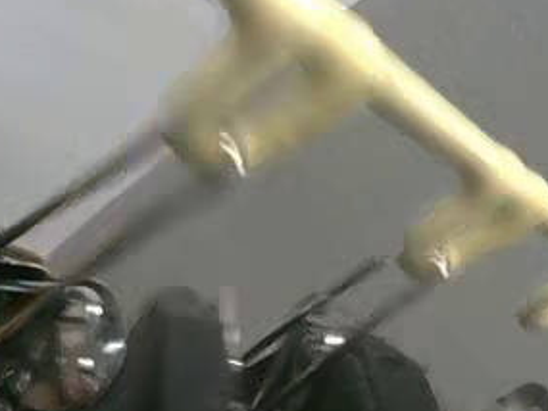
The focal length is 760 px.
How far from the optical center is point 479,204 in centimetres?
16.0

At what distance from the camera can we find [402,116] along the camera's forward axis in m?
0.14

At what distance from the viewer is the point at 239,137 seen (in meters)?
0.13

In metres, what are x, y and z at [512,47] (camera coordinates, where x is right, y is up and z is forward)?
(0.223, 0.148, 0.764)

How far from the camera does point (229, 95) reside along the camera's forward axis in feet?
0.39

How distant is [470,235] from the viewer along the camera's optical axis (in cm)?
16.5

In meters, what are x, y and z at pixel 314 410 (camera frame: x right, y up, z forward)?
(0.004, -0.023, 0.085)

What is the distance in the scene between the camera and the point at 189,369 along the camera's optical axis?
74mm

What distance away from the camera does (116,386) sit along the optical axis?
0.261 ft

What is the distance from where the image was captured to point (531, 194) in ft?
0.53

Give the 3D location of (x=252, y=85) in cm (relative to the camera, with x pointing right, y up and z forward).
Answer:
(-0.4, 1.8, 11.8)

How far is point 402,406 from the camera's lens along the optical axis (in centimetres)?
7.8
